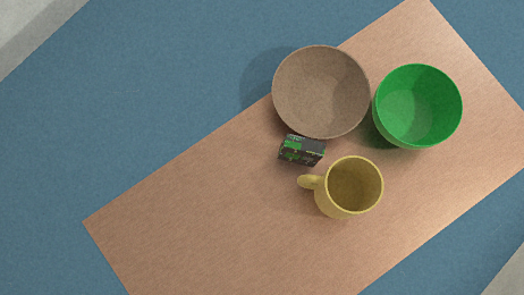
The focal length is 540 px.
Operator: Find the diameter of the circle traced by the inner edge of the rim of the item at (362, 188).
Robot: 66 millimetres.
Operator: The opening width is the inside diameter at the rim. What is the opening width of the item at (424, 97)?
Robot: 108 millimetres.
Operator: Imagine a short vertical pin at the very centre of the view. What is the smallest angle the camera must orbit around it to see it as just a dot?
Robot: 14 deg.
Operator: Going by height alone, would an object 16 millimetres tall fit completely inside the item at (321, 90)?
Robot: Yes.
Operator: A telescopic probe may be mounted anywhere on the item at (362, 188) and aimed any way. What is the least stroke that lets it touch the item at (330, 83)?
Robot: 33 millimetres.
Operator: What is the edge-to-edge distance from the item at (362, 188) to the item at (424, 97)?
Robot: 50 millimetres.
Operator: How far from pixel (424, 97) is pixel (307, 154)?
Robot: 203 millimetres.
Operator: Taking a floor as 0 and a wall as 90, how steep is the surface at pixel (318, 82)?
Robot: 0 deg.
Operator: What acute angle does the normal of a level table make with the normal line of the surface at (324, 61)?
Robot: 48 deg.
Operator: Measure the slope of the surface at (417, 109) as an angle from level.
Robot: 0 deg.
